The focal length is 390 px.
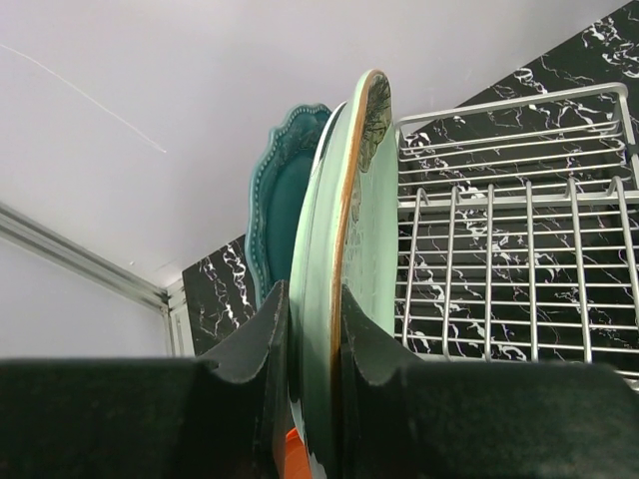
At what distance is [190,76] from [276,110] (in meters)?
0.130

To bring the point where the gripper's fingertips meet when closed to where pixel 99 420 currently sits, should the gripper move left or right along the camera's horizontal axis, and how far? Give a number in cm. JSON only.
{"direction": "left", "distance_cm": 1.6}

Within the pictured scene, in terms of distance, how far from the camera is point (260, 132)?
0.592 m

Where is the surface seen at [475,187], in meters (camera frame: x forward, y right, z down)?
(0.598, 0.239, -0.087)

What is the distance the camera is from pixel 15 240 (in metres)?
0.543

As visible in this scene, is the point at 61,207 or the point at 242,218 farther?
the point at 242,218

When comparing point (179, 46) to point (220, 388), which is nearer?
point (220, 388)

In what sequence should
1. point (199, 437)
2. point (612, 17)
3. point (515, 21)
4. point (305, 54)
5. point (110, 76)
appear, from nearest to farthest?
point (199, 437)
point (110, 76)
point (305, 54)
point (515, 21)
point (612, 17)

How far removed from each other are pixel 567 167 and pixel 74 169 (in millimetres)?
695

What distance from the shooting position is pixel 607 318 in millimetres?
444

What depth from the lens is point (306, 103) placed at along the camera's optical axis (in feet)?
1.912

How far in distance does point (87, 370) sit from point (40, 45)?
52.6cm

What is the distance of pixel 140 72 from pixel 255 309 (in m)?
0.383

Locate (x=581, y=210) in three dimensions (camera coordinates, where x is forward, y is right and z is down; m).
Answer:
(0.520, 0.352, -0.045)

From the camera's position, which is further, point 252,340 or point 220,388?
point 252,340

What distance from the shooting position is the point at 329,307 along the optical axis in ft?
0.355

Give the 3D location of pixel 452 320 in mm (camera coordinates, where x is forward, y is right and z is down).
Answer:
(513, 174, 103)

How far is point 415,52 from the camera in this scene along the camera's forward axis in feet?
1.918

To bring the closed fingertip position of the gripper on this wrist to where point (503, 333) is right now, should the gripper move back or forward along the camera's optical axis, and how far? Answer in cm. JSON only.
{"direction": "forward", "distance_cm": 33.1}

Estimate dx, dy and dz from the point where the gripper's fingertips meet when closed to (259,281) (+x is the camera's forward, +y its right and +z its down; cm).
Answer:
(9.4, -3.7, 0.5)

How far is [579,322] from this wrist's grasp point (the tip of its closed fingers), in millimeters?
439

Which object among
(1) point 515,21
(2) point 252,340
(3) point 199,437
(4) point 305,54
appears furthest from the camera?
(1) point 515,21

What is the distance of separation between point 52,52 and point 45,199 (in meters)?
0.216

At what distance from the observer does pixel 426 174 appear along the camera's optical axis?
64.6cm

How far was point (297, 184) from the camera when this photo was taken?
0.287 m

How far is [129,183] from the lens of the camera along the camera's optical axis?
577mm

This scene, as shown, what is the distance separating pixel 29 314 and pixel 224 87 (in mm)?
398
